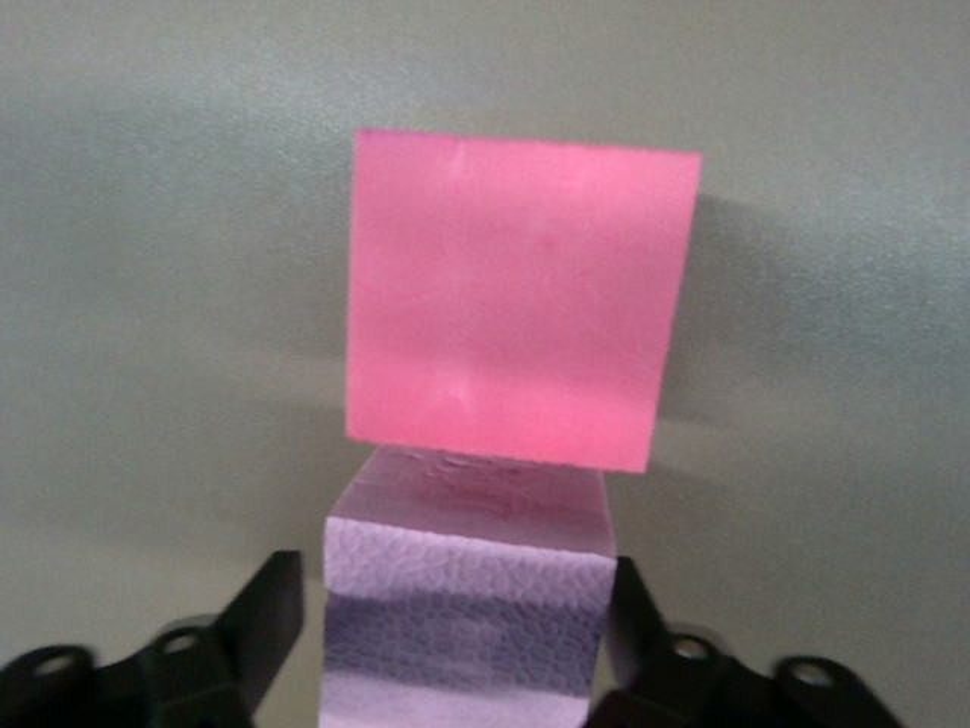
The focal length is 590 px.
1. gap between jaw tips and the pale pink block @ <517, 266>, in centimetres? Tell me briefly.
Straight-line range from the fingertips to the pale pink block @ <517, 266>: 10.1 centimetres.
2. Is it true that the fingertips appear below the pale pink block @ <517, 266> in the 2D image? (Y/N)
Y.
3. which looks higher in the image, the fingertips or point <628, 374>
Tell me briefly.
In the image, point <628, 374> appears higher than the fingertips.
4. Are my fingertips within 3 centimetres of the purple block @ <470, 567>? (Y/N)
N.
